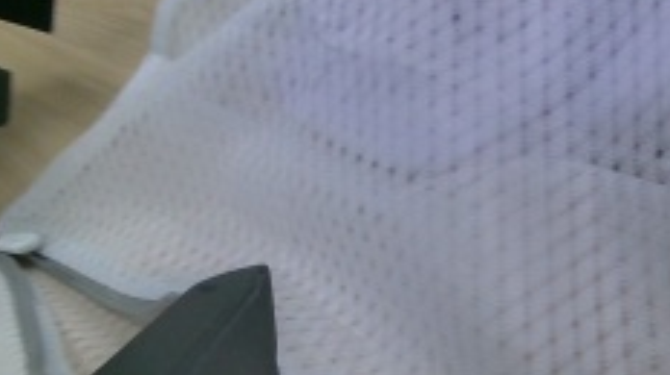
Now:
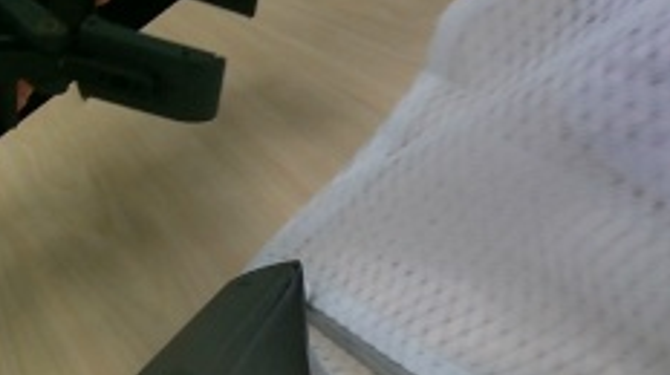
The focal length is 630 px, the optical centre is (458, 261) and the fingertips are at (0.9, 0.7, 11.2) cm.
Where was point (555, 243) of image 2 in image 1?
[244, 178]
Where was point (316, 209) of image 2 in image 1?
[55, 176]
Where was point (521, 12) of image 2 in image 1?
out of view
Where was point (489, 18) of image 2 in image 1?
[195, 3]
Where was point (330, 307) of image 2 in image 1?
[57, 253]
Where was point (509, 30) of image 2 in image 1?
[212, 12]
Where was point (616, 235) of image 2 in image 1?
[289, 165]
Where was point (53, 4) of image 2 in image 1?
out of view
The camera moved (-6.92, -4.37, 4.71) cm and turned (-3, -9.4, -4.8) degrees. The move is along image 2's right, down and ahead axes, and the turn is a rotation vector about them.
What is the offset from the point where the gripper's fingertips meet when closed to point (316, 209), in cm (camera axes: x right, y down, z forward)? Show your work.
Match in image 1: (55, 176)
Lens distortion: small
With the camera's turn undone = (55, 176) rotated by (3, 9.4, 4.8) degrees = (194, 124)
Parallax in x = 194 - 316 = -122 px
Pixels from centre = 194 - 458 = -264 px
Depth = (focal length * move right - pixels from centre * move ahead) / parallax = (630 * (-6.92) - (-264) * 4.71) / (-122) = (-4359.6 - (-1243.44)) / (-122) = -3116.16 / (-122) = 25.5 cm
Right of the camera = (x - centre x) * depth / focal length = (316 - 458) * 25.5 / 630 = -5.7 cm
Down from the camera = (y - centre y) * depth / focal length = (209 - 261) * 25.5 / 630 = -2.1 cm
From the fingertips = (right, down, depth) - fingertips = (-5.7, -2.1, 25.5) - (0.9, 0.7, 11.2) = (-6.6, -2.8, 14.3) cm
Is that point where the fingertips would close? no
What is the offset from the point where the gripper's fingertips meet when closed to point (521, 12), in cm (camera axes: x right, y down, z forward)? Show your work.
Match in image 1: out of view, so can't triangulate
Estimated depth ≈ 22.4 cm
Right of the camera = (x - centre x) * depth / focal length = (521 - 458) * 22.4 / 630 = 2.2 cm
Down from the camera = (y - centre y) * depth / focal length = (12 - 261) * 22.4 / 630 = -8.9 cm
From the fingertips = (right, down, depth) - fingertips = (2.2, -8.9, 22.4) - (0.9, 0.7, 11.2) = (1.3, -9.6, 11.2) cm
Is that point where the fingertips would close? no
